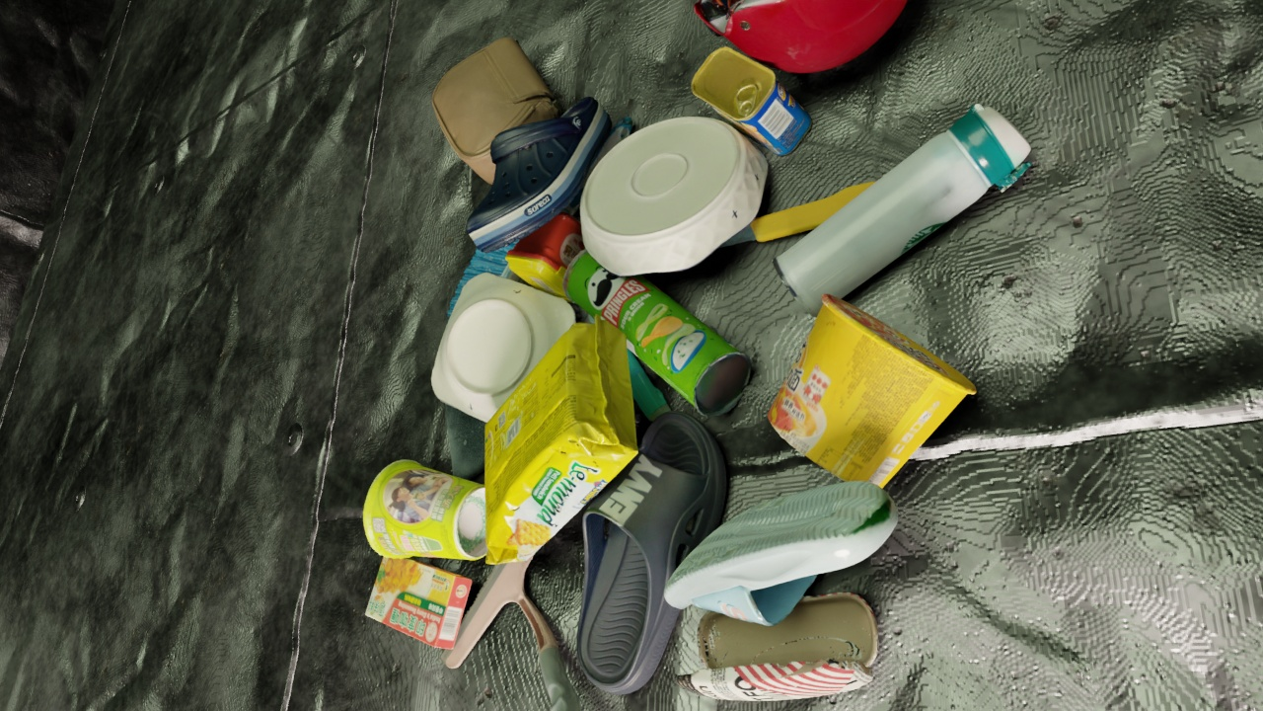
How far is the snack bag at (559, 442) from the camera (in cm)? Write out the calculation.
Edges: (600, 319), (491, 564)
Actual span parallel to the image plane ≈ 26.4 cm
Span in the image = √((600 - 491)² + (564 - 319)²) = 268 px
Focal length ≈ 910 px
Depth = focal length · actual span / span in the image = 910 · 26.4 / 268 = 89.6 cm
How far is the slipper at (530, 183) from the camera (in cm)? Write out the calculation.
Edges: (467, 223), (611, 127)
Actual span parallel to the image plane ≈ 19.0 cm
Span in the image = √((611 - 467)² + (223 - 127)²) = 173 px
Depth = focal length · actual span / span in the image = 910 · 19.0 / 173 = 99.9 cm
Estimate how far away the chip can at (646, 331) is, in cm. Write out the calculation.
Edges: (572, 259), (739, 399)
Actual span parallel to the image plane ≈ 21.9 cm
Span in the image = √((739 - 572)² + (399 - 259)²) = 218 px
Depth = focal length · actual span / span in the image = 910 · 21.9 / 218 = 91.4 cm
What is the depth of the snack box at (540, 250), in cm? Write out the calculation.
Edges: (564, 212), (537, 288)
Actual span parallel to the image plane ≈ 9.1 cm
Span in the image = √((564 - 537)² + (288 - 212)²) = 81 px
Depth = focal length · actual span / span in the image = 910 · 9.1 / 81 = 102.2 cm
